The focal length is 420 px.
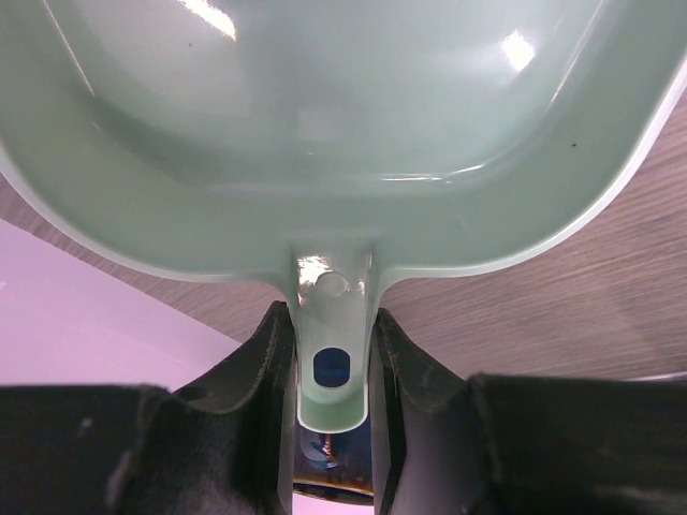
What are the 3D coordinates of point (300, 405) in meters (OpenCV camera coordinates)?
(-0.014, 0.046, 0.132)

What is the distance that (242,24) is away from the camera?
107 mm

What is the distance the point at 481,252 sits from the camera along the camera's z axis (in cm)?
11.2

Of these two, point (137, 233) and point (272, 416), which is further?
point (137, 233)

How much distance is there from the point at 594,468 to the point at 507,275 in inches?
6.40

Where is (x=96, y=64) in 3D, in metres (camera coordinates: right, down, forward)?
(-0.063, -0.050, 0.106)

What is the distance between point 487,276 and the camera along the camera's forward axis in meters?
0.186

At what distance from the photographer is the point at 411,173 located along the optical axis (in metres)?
0.127

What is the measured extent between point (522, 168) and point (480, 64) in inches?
1.20

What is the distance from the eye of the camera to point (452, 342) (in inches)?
9.44

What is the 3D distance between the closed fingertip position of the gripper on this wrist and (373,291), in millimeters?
33

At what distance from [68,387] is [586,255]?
17.8 centimetres

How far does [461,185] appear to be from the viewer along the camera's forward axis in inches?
4.94

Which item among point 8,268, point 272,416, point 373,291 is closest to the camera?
point 272,416

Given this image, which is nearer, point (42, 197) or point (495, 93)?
point (42, 197)

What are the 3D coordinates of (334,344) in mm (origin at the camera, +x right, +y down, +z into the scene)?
(-3, 26, 128)

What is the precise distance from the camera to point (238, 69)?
0.113m

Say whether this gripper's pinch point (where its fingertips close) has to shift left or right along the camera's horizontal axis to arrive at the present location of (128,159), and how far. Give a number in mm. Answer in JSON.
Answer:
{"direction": "left", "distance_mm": 57}

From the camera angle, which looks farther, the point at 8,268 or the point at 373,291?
the point at 8,268

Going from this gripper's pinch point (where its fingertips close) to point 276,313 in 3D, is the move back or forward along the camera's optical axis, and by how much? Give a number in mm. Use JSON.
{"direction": "back", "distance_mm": 19}

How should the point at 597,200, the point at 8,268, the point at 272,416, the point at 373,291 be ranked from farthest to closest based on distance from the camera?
the point at 8,268 > the point at 373,291 > the point at 597,200 > the point at 272,416

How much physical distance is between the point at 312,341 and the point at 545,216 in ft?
0.242

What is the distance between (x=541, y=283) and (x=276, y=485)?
0.149 metres

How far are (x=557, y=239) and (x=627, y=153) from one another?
24 millimetres

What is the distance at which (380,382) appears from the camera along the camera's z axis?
91 mm

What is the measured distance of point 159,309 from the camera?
261 mm

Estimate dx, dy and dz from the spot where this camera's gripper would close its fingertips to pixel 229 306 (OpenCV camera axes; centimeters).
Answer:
(-6.3, 0.9, 9.4)
